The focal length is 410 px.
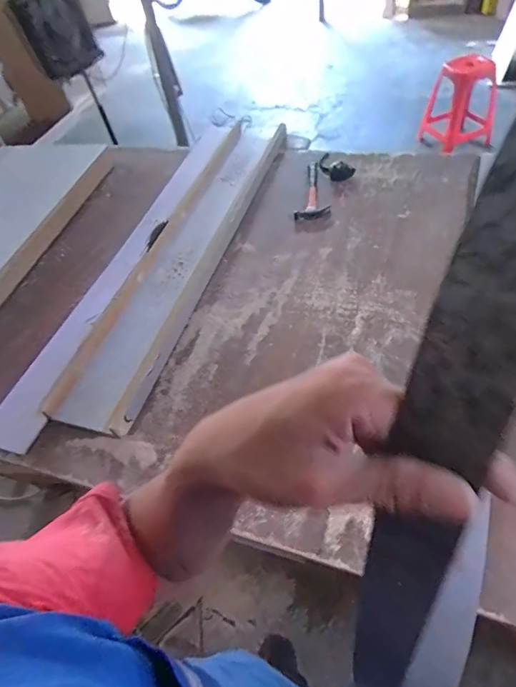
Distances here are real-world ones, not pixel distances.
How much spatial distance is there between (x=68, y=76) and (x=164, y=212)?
1.70m

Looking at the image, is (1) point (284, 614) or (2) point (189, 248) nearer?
(2) point (189, 248)

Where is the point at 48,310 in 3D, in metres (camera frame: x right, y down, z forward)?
(-0.525, -0.084, 1.041)

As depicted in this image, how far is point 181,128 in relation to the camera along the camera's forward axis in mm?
2468

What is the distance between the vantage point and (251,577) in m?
1.32

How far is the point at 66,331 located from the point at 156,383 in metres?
0.30

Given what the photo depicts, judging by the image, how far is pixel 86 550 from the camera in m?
0.30

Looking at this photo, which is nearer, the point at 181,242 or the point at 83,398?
the point at 83,398

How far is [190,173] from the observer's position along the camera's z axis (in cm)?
136.4

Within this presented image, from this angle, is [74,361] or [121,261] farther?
[121,261]

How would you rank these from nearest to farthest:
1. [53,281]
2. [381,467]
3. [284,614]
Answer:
1. [381,467]
2. [53,281]
3. [284,614]

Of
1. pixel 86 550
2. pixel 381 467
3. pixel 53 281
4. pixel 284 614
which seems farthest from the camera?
pixel 284 614

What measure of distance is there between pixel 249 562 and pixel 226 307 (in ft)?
2.83

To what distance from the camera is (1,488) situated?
65.24 inches

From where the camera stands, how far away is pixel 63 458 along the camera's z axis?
81.0 cm

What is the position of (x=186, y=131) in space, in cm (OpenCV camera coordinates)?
(-41.9, -124.1, 241.8)

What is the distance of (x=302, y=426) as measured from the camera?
0.18m

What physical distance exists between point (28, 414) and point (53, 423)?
4.16 inches

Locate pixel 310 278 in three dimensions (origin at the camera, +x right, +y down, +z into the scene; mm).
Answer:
(128, -160, 1013)

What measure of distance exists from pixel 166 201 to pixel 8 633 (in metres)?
1.24

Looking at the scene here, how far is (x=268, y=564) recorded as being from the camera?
4.353ft

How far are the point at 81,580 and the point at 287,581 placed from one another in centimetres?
118.7

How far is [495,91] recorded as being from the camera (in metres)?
2.30
